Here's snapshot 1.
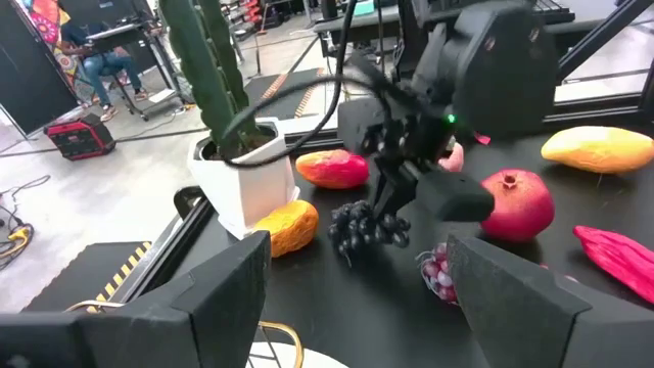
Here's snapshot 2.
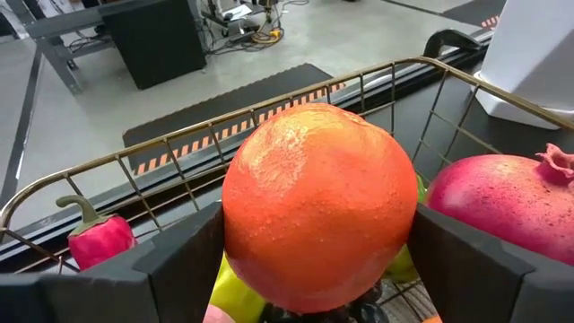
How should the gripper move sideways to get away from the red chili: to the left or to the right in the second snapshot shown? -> Right.
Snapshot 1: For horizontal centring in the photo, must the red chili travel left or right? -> Left.
